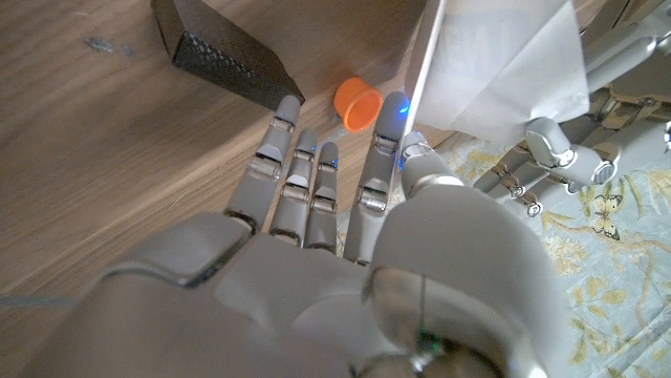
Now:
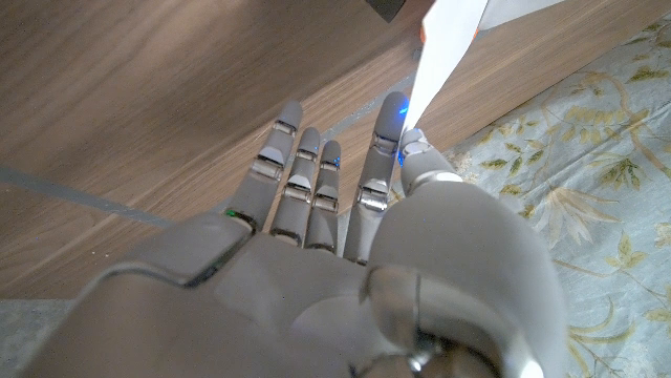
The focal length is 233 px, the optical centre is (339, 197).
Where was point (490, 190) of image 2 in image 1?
hidden
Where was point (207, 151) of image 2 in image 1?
[111, 224]
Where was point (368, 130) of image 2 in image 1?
hidden
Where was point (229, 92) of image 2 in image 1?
[133, 169]
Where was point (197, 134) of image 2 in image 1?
[97, 210]
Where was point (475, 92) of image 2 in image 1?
hidden
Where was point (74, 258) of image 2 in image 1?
out of view
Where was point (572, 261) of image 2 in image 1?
hidden
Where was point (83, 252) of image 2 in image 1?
out of view
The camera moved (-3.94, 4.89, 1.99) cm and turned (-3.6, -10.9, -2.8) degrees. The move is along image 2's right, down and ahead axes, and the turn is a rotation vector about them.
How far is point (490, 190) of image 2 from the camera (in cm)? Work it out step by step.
In image 1: hidden, so can't triangulate
Depth by eye: about 48.7 cm
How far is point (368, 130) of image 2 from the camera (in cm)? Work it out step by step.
In image 1: hidden, so can't triangulate
Depth by eye: about 37.6 cm
